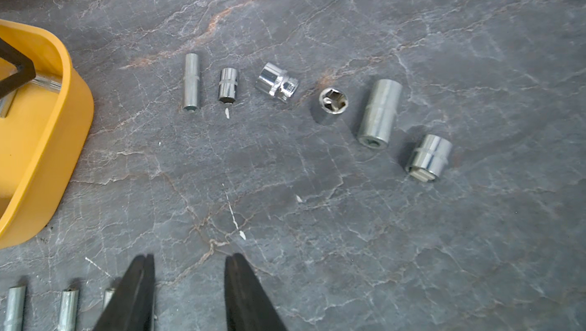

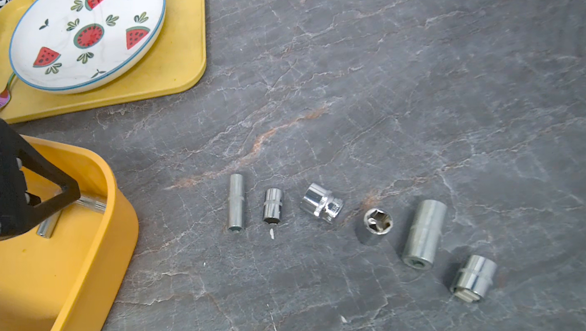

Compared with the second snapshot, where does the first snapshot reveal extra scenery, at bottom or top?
Bottom
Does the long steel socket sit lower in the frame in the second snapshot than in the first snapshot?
Yes
